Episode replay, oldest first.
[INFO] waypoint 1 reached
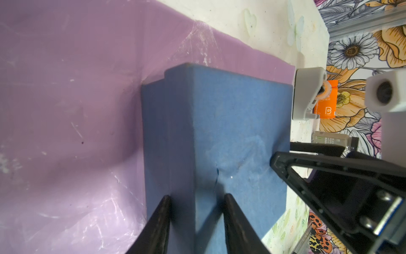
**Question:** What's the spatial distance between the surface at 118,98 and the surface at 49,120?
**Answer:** 4.3 cm

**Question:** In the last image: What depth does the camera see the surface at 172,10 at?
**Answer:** 13.6 cm

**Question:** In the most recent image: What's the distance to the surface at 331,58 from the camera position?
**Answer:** 58.0 cm

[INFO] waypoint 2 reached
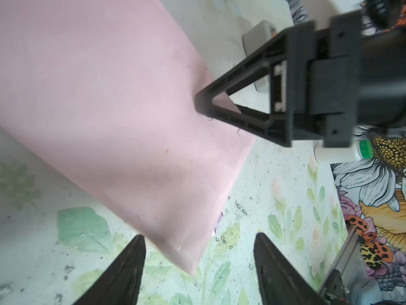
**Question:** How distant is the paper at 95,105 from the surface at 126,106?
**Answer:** 1.9 cm

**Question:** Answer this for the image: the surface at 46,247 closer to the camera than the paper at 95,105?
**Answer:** no

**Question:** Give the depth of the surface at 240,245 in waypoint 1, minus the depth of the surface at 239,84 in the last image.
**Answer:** -10.6 cm

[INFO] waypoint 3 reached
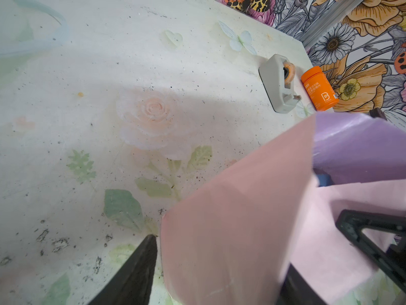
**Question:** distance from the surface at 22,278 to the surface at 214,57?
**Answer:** 38.5 cm

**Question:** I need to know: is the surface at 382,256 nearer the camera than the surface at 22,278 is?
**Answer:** yes

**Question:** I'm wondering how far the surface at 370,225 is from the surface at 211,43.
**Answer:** 37.2 cm

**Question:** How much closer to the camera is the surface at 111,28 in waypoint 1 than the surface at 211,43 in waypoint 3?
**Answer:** 25.4 cm

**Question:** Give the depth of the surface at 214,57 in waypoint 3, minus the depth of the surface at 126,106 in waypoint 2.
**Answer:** 23.0 cm

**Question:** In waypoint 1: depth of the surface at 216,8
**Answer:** 17.0 cm

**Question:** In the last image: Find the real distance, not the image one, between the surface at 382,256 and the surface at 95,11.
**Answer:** 42.2 cm

